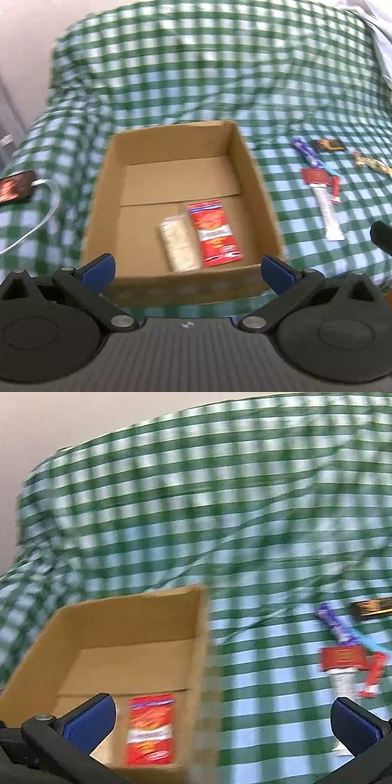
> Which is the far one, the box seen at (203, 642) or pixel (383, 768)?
The box seen at (203, 642).
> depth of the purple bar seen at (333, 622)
Approx. 22 inches.
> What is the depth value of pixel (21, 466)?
Approx. 37 inches.
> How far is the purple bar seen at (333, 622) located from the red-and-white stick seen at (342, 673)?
Approx. 5 inches.
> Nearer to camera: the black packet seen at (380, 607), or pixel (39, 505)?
The black packet seen at (380, 607).
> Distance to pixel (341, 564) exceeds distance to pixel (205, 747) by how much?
Approx. 13 inches.
